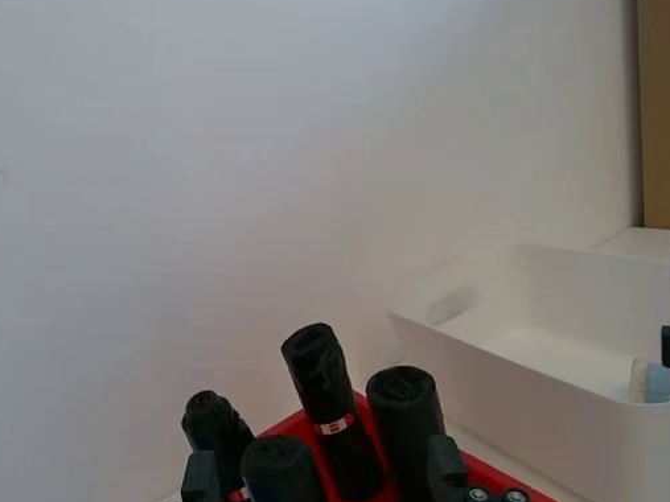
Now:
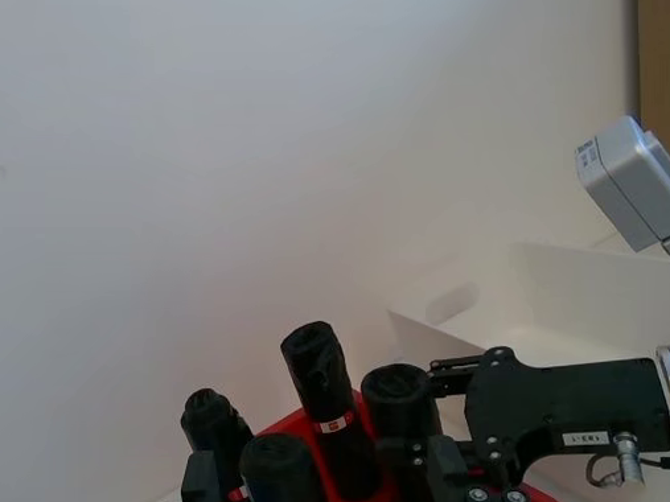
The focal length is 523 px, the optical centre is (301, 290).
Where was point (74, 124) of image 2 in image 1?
[75, 127]
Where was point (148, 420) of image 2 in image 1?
[149, 422]
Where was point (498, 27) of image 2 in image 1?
[498, 29]
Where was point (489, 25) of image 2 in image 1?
[489, 27]
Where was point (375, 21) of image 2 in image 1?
[376, 24]
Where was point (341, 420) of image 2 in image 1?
[342, 422]
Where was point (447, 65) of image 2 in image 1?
[447, 67]
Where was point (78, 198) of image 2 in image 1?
[79, 201]
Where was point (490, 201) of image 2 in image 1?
[491, 203]
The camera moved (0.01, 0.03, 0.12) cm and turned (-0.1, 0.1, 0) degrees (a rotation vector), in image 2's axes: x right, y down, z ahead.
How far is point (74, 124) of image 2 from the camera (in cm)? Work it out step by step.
Match in image 1: (75, 127)
Lens distortion: small
Without the rotation = (75, 127) rotated by (0.1, -0.1, 0) degrees = (74, 126)
Parallax in y = 126 - 124 = 2 px, too small to triangulate
Estimated depth ~ 43.9 cm
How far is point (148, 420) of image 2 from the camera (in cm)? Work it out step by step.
Match in image 1: (149, 422)
Lens distortion: small
Without the rotation = (149, 422) rotated by (0.1, -0.1, 0) degrees = (148, 421)
Parallax in y = 421 - 420 = 1 px, too small to triangulate
Estimated depth ~ 51.6 cm
